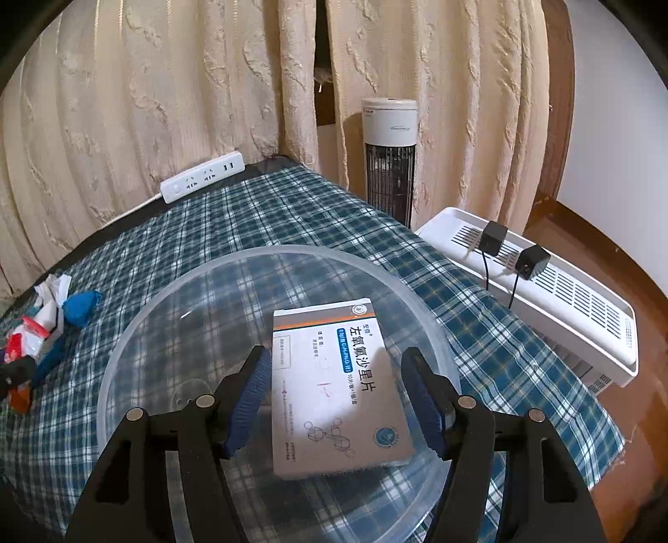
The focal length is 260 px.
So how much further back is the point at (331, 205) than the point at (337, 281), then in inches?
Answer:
4.0 inches
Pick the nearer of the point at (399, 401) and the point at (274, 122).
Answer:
the point at (399, 401)
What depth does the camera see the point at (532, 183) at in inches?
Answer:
31.6 inches
